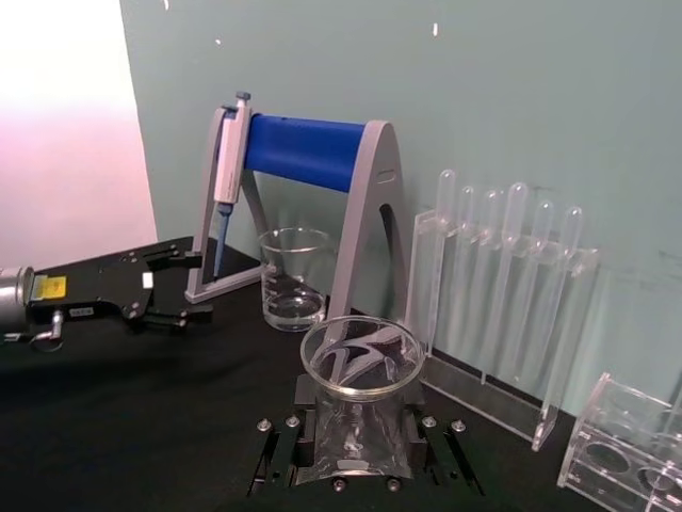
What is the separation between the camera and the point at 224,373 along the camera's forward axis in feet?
1.532

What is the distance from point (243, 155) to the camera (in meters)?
0.524

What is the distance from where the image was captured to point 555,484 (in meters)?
0.342

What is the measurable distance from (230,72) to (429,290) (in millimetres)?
499

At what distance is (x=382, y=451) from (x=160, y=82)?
0.934 metres

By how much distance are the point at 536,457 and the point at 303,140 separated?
15.12 inches

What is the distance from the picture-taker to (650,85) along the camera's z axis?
310 millimetres

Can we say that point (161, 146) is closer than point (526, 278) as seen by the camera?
No

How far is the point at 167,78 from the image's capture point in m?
0.848

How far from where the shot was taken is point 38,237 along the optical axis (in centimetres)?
92.3

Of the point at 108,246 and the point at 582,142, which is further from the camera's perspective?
the point at 108,246

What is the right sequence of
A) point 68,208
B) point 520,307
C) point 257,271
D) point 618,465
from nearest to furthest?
1. point 618,465
2. point 520,307
3. point 257,271
4. point 68,208

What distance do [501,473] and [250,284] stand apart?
1.495 ft

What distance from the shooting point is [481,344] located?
1.558 ft

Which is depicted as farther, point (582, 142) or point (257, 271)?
point (257, 271)

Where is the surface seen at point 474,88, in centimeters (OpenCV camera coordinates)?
(13.3, -16.4, 40.7)

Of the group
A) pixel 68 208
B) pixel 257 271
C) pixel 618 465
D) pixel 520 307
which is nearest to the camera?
pixel 618 465

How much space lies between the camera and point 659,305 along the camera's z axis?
34.2 cm

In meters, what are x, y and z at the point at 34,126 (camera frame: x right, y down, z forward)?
(-0.625, -0.267, 0.855)

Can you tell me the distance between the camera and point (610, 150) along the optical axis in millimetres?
339

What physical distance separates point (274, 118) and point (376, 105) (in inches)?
4.83

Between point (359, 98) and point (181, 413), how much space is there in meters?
0.404

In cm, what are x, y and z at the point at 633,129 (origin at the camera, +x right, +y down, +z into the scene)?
(23.0, -9.9, 32.4)
